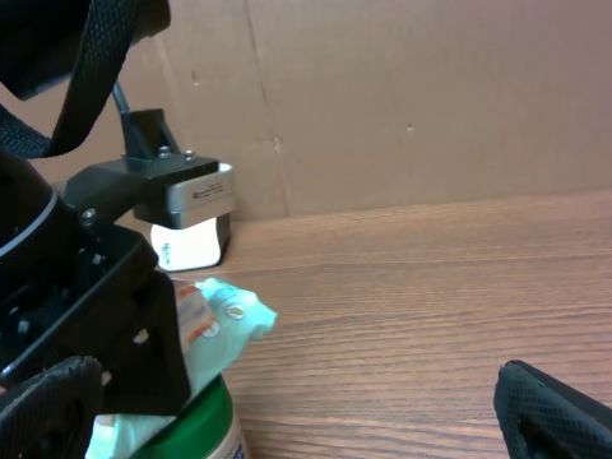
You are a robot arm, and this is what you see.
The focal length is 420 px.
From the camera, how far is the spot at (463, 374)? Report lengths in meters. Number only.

0.321

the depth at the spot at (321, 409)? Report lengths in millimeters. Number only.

313

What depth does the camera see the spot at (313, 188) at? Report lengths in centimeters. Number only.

63.4

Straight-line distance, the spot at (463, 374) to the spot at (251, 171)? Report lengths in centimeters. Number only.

42.9

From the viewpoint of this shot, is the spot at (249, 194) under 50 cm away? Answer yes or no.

no

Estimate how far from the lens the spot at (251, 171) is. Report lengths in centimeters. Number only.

63.9

